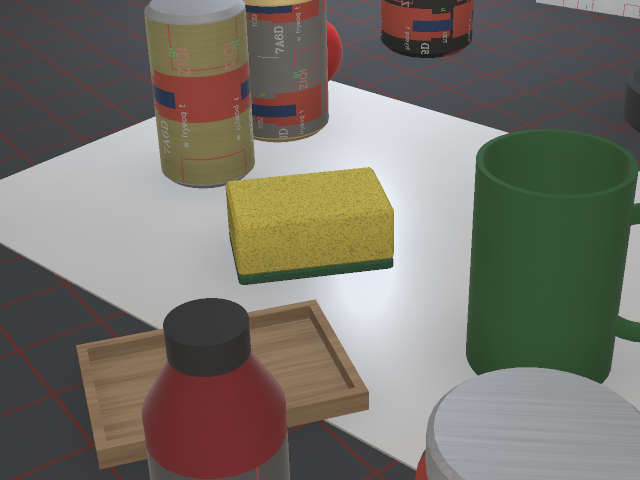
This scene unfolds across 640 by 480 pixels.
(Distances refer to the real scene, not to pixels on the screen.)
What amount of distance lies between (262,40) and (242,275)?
20.9cm

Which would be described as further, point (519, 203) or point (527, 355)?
point (527, 355)

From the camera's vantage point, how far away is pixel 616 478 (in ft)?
0.91

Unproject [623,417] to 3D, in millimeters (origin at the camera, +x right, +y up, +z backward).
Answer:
(87, -51, -300)

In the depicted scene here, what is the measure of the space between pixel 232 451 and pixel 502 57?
0.65 meters

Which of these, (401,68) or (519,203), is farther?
(401,68)

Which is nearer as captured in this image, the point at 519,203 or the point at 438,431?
the point at 438,431

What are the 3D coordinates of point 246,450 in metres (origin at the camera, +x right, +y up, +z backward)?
(-0.026, -0.073, -0.367)

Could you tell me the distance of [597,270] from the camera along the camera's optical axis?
0.48 metres

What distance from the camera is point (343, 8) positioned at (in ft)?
3.51

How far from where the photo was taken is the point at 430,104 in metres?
0.84

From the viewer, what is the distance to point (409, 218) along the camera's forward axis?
67.8 centimetres

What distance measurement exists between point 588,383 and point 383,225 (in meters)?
0.30

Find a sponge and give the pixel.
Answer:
(309,225)

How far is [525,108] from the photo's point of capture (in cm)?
83.3

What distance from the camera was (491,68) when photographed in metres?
0.91

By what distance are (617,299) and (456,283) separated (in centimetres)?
12.2

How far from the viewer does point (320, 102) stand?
0.78 m
